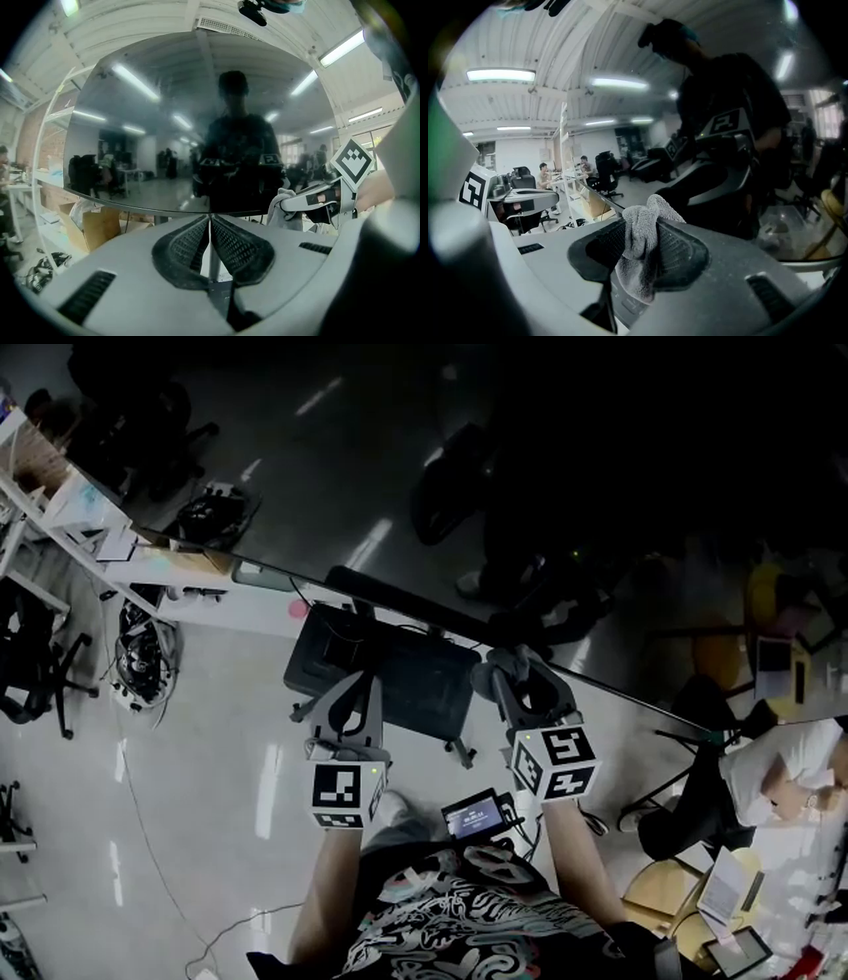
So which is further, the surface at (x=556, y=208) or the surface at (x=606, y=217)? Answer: surface at (x=556, y=208)
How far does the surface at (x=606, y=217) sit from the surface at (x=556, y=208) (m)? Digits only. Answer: 2.51
